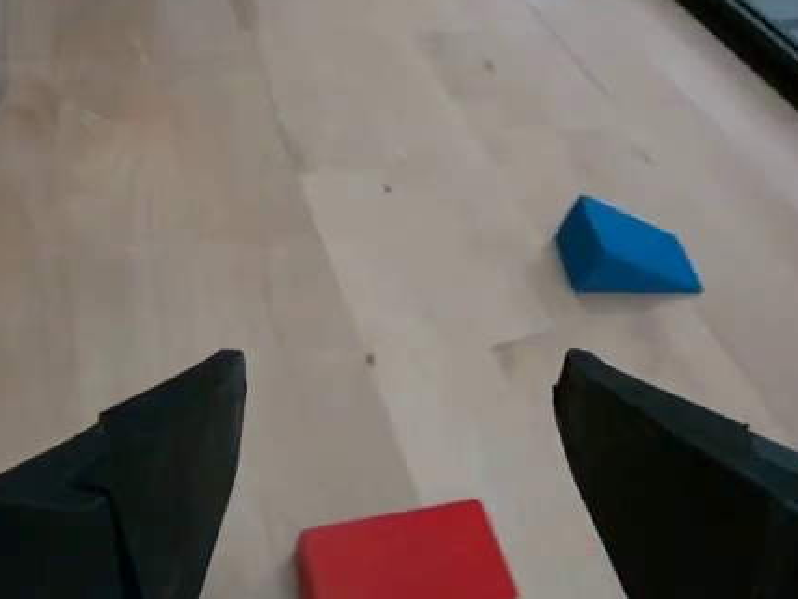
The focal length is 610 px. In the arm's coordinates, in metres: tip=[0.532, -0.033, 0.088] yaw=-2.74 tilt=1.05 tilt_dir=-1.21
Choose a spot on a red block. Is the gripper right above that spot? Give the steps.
Red block: pixel (408, 555)
Going straight down, the gripper lands at: (372, 507)
Error right in the picture ≈ 0.010 m
Error up in the picture ≈ -0.012 m
Picture right, in the arm's axes = (cos(yaw), sin(yaw)) = (cos(-2.74), sin(-2.74)) = (-0.920, -0.391)
Picture up, in the arm's axes = (-sin(yaw), cos(yaw)) = (0.391, -0.920)
Move = error right · picture right + error up · picture up = 0.010 · (-0.920, -0.391) + (-0.012) · (0.391, -0.920) = (-0.014, 0.007) m
Goal = tip + move = (0.532, -0.033) + (-0.014, 0.007) = (0.518, -0.026) m
Length of the move = √((-0.014)² + 0.007²) = 0.016 m
Lined up (within 0.02 m)? 0.016 < 0.02, so yes
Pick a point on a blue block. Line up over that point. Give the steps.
Blue block: pixel (627, 250)
Going straight down, the gripper lands at: (372, 507)
Error right in the picture ≈ 0.101 m
Error up in the picture ≈ 0.099 m
Picture right, in the arm's axes = (cos(yaw), sin(yaw)) = (cos(-2.74), sin(-2.74)) = (-0.920, -0.391)
Picture up, in the arm's axes = (-sin(yaw), cos(yaw)) = (0.391, -0.920)
Move = error right · picture right + error up · picture up = 0.101 · (-0.920, -0.391) + 0.099 · (0.391, -0.920) = (-0.054, -0.131) m
Goal = tip + move = (0.532, -0.033) + (-0.054, -0.131) = (0.478, -0.164) m
Length of the move = √((-0.054)² + (-0.131)²) = 0.142 m
Lined up before moving (within 0.02 m)? 0.142 ≥ 0.02, so no
